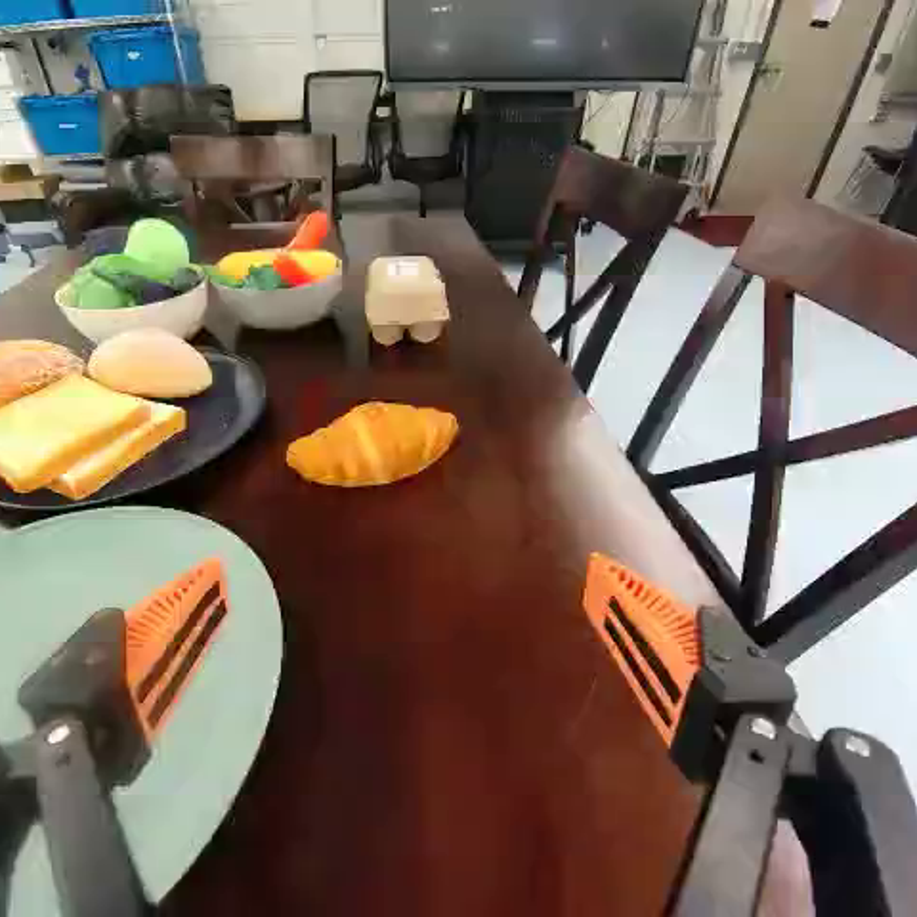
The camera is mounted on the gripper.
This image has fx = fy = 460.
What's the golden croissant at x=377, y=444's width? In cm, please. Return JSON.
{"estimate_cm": 6.2}
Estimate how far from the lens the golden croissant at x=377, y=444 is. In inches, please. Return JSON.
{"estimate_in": 13.4}
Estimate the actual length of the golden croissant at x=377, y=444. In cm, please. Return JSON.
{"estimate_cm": 13.3}
